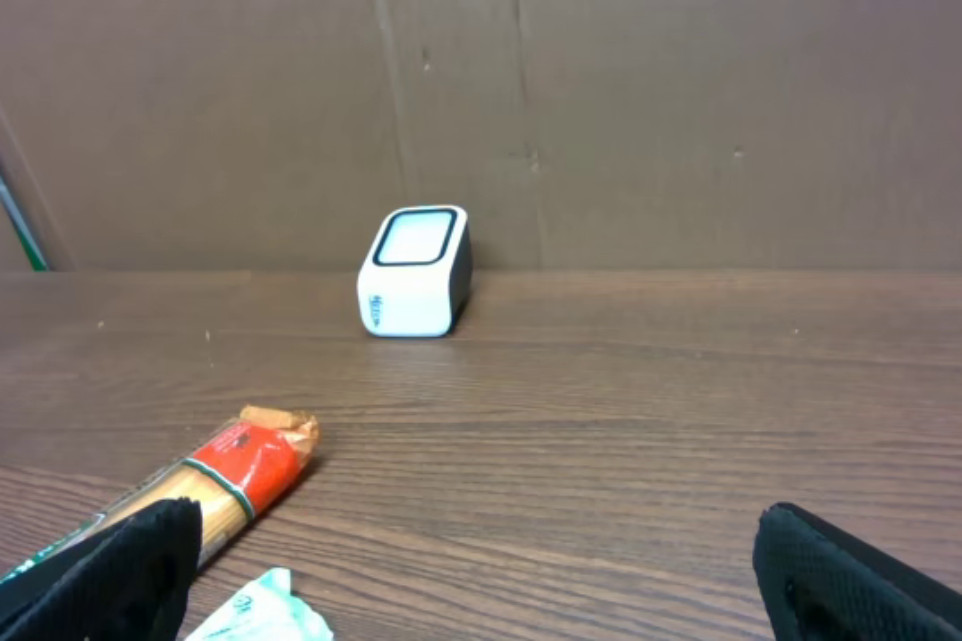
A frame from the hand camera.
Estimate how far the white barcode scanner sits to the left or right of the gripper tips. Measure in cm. left 5.7 cm
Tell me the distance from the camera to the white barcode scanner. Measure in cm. approx. 51.9 cm
